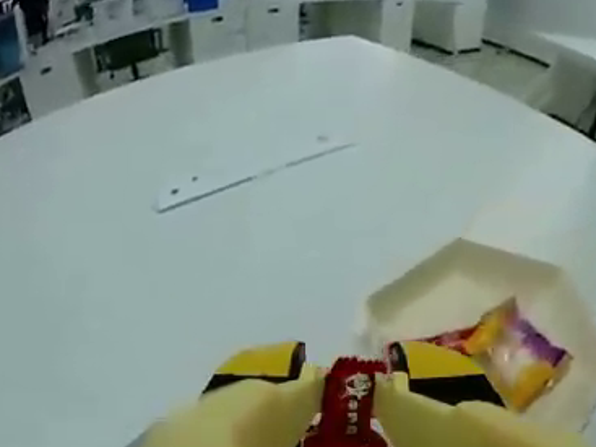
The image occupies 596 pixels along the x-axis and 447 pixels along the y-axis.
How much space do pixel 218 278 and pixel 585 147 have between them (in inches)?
25.72

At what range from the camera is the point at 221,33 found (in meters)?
1.956

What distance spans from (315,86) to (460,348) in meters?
0.589

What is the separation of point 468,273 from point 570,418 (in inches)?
6.66

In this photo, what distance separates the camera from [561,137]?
491 millimetres

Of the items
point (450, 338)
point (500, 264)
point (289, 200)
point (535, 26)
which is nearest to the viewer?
point (450, 338)

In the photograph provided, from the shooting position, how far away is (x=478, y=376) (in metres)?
0.077

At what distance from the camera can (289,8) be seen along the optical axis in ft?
6.702

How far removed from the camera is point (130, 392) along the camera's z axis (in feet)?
0.770

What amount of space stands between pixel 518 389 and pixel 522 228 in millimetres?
216

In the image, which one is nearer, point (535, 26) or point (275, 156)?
point (275, 156)

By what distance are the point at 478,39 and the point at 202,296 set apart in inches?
182.83

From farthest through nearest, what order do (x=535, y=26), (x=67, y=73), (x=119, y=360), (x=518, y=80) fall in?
(x=535, y=26) > (x=518, y=80) > (x=67, y=73) > (x=119, y=360)

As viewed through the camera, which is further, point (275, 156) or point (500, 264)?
point (275, 156)

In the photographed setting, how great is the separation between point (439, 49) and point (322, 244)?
419.3 cm

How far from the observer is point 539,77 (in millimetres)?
2947

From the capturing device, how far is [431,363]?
0.088m

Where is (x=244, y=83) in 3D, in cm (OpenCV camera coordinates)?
(-12.5, -30.3, 70.7)

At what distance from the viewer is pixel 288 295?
30.5 cm

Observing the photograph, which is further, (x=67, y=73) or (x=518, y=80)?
(x=518, y=80)

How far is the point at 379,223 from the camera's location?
0.363 meters

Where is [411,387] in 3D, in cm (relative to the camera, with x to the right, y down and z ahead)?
(2.9, 4.5, 8.1)

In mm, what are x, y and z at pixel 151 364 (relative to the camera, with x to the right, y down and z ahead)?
(-126, 120, 255)
